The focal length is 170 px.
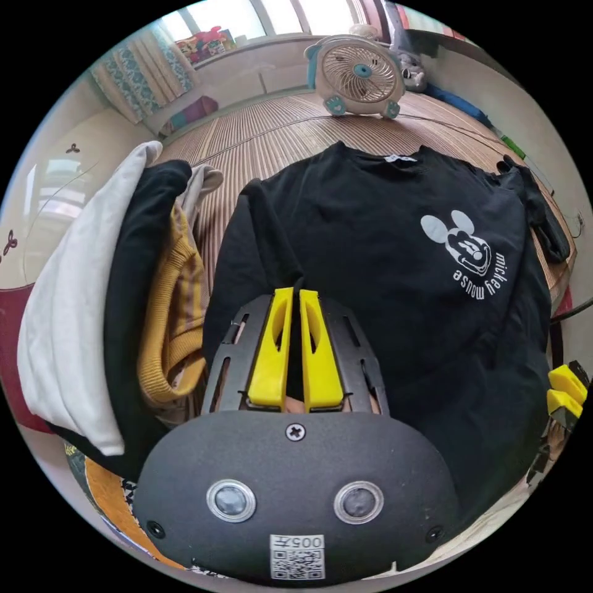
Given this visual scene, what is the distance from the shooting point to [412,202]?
243mm

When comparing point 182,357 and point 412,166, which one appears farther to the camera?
point 412,166

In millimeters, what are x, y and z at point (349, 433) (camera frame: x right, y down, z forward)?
(17, 44, 46)

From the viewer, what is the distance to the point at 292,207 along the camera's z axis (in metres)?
0.254

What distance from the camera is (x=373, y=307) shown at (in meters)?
0.207

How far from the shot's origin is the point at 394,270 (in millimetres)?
217

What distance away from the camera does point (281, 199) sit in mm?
256

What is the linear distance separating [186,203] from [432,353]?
1.409ft

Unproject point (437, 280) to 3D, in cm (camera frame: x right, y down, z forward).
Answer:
(20.4, -2.8, 20.6)

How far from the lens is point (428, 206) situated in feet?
0.779

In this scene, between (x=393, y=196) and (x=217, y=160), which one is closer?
(x=393, y=196)

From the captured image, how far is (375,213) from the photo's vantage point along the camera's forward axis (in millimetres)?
242

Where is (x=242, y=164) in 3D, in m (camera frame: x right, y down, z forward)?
(-0.150, -0.361, 0.367)

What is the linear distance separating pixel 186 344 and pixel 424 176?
502 millimetres

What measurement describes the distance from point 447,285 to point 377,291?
0.120 meters

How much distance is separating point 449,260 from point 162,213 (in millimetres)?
387

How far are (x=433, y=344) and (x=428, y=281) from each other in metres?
0.089

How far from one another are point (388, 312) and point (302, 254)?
0.450ft

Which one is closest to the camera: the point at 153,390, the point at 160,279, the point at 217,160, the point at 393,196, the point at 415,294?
the point at 153,390

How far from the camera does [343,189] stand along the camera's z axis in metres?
0.259

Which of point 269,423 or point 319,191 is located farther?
point 319,191

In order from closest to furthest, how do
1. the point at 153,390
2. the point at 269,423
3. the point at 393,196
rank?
the point at 269,423 → the point at 153,390 → the point at 393,196

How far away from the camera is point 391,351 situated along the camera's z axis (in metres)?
0.190
